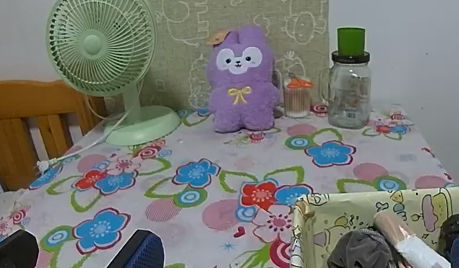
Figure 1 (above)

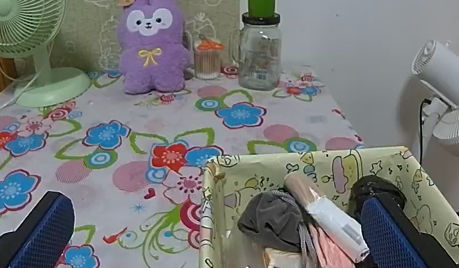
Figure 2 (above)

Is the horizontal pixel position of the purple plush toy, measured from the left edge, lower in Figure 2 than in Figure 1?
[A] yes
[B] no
A
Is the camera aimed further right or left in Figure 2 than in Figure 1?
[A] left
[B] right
B
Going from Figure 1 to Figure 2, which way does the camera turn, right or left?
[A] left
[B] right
B
